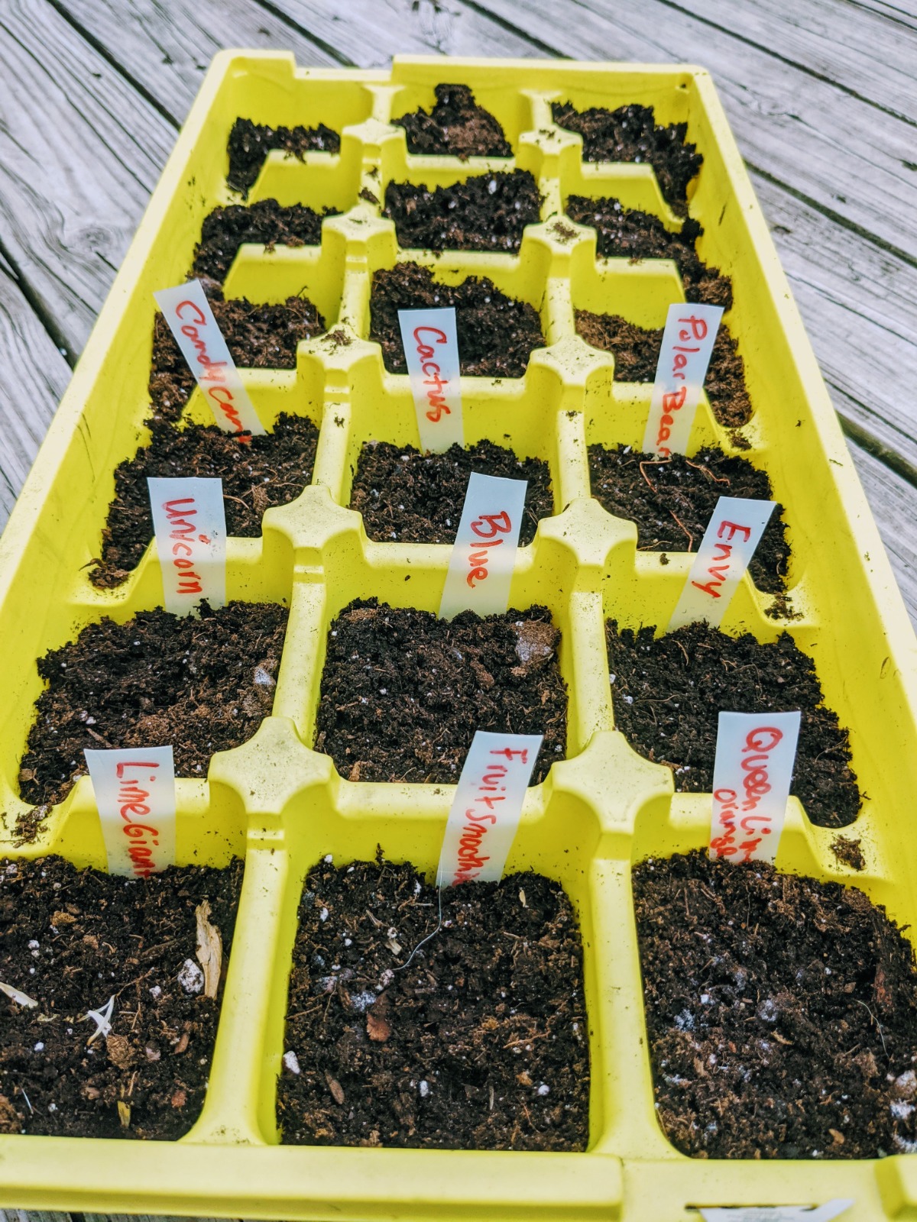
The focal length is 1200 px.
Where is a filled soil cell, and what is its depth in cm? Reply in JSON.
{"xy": [434, 1016], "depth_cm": 29.5}
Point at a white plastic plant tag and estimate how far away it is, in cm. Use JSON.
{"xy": [487, 808], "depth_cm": 30.4}
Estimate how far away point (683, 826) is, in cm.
31.1
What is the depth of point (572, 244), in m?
0.445
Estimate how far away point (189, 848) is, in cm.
31.6
